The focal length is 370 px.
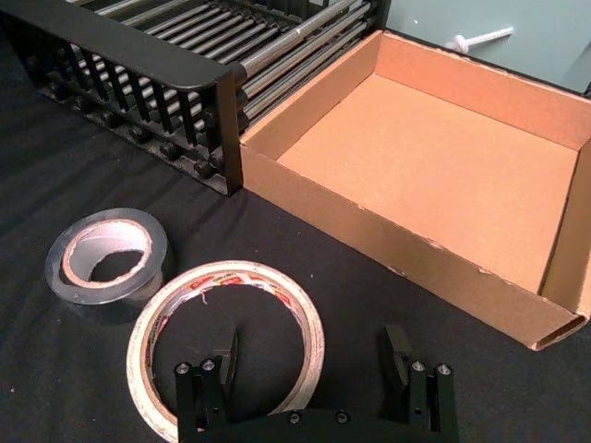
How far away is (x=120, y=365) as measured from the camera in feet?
0.570

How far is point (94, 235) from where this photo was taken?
196 mm

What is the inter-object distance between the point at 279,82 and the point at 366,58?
0.116 meters

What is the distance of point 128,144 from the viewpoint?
27.6 centimetres

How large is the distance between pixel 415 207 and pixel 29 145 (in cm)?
28.6

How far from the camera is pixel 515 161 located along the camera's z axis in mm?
281

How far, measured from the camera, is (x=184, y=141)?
249 mm

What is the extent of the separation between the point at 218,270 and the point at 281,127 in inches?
4.41

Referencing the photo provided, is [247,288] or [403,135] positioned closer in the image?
[247,288]

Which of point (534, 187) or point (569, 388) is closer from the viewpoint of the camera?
point (569, 388)

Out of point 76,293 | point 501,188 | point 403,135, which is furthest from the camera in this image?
point 403,135

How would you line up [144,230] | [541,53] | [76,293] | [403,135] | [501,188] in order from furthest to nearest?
[541,53]
[403,135]
[501,188]
[144,230]
[76,293]

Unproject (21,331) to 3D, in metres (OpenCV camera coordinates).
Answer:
(-0.139, 0.053, 0.182)

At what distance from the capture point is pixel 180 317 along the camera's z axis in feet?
0.626

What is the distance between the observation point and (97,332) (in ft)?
0.601

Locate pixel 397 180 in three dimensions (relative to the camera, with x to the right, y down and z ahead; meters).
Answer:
(0.072, -0.034, 0.262)

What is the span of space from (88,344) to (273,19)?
359mm

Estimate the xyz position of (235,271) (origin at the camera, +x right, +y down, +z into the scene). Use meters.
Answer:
(-0.035, 0.025, 0.203)

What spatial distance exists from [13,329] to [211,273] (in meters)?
0.102

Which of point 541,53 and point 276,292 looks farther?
point 541,53

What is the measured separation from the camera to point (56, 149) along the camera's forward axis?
270mm

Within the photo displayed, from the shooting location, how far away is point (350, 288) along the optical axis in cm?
20.6

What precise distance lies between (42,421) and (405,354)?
0.164 metres
